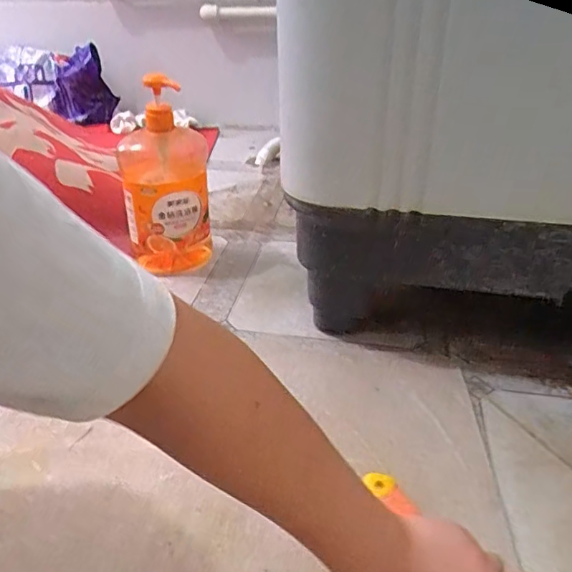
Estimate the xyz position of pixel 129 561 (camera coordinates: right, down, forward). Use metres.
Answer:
(-0.121, 0.213, 0.413)

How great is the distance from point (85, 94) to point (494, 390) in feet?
4.098

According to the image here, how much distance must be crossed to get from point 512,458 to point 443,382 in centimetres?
10.4

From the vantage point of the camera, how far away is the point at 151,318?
0.786 ft

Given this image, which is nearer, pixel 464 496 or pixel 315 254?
pixel 464 496

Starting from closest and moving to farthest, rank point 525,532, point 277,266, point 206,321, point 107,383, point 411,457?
point 107,383, point 206,321, point 525,532, point 411,457, point 277,266

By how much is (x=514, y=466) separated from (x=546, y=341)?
16.7cm

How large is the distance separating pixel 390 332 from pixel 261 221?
392mm

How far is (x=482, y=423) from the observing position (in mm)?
533

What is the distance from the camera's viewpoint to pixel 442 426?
1.715 ft

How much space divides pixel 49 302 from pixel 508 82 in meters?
0.232

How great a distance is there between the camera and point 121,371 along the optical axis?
23.3cm

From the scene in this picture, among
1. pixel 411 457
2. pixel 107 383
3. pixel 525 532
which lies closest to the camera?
pixel 107 383

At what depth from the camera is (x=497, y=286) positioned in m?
0.557

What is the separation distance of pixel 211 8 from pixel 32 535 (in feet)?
3.950

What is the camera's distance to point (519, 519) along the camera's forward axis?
0.449m

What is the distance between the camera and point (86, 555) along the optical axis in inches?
16.48

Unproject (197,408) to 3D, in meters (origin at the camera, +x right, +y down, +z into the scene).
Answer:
(-0.048, 0.066, 0.289)

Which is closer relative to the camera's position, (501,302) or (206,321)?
(206,321)

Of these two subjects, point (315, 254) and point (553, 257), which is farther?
point (315, 254)

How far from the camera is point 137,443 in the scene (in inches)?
20.02

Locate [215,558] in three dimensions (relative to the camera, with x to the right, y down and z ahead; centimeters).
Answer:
(-5.5, 21.1, 41.4)

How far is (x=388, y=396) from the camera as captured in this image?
558 millimetres
